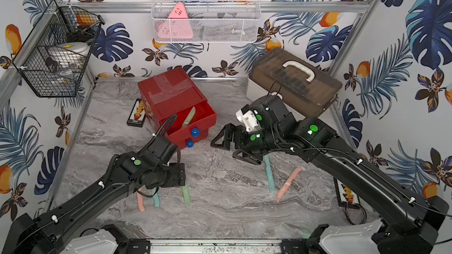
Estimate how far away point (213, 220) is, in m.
0.828
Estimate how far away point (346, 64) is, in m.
1.131
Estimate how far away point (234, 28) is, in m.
0.967
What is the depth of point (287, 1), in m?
0.952
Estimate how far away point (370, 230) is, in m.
0.513
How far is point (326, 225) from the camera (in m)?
0.672
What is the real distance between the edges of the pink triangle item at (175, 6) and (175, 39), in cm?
11.6
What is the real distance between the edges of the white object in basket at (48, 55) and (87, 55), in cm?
12.8
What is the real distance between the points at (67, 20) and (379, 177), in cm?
111.3
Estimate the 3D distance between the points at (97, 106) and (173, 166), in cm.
59.8
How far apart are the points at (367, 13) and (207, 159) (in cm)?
83.7
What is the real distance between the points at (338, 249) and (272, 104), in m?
0.403
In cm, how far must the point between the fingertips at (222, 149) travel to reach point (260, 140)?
14.5
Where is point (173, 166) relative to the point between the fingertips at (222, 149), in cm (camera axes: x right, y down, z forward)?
-14.1, 5.4, 2.5
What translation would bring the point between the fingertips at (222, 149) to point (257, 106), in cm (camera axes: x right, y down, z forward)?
6.1, -12.2, -15.7
